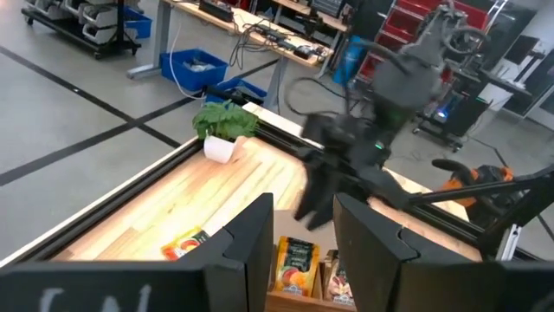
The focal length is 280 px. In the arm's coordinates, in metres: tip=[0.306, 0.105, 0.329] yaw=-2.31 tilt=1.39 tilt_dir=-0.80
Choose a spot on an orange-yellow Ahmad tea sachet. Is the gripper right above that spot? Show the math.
Orange-yellow Ahmad tea sachet: at (299, 251)
Spot straight below the gripper: below the image
Gap right in the image ~ 0.103 m
Gap up in the image ~ 0.213 m
Image right, in the arm's axes = (cos(yaw), sin(yaw)) = (cos(-2.31), sin(-2.31)) = (-0.674, -0.739)
Image up, in the arm's axes = (-sin(yaw), cos(yaw)) = (0.739, -0.674)
Move = gap right * image right + gap up * image up = 0.103 * (-0.674, -0.739) + 0.213 * (0.739, -0.674) = (0.088, -0.220) m
Target = tip + move = (0.306, 0.105) + (0.088, -0.220) = (0.394, -0.115) m
Distance to move = sqrt(0.088**2 + (-0.220)**2) = 0.237 m
Lined up (within 0.02 m)? 0.237 >= 0.02, so no
